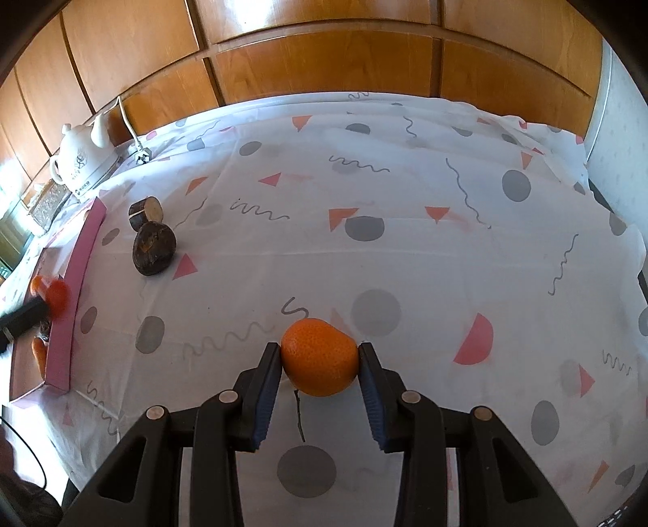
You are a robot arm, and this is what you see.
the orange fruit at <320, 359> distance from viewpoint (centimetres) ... 11
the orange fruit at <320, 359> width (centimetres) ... 4
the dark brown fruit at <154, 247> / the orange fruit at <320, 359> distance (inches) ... 7
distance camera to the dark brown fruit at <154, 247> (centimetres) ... 18
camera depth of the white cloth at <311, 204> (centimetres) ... 21
